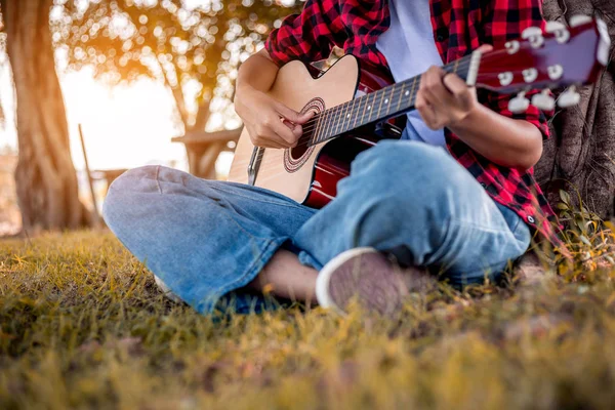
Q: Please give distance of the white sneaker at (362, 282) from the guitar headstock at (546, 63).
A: It comes to 0.48 m.
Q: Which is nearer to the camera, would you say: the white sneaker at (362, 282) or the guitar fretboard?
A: The white sneaker is nearer the lens.
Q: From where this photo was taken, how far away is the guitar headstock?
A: 1.19 m, roughly.
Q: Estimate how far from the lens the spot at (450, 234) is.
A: 1.22 m.
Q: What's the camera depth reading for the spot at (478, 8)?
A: It's about 1.45 m away.
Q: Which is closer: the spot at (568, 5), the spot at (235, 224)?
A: The spot at (235, 224) sits closer.
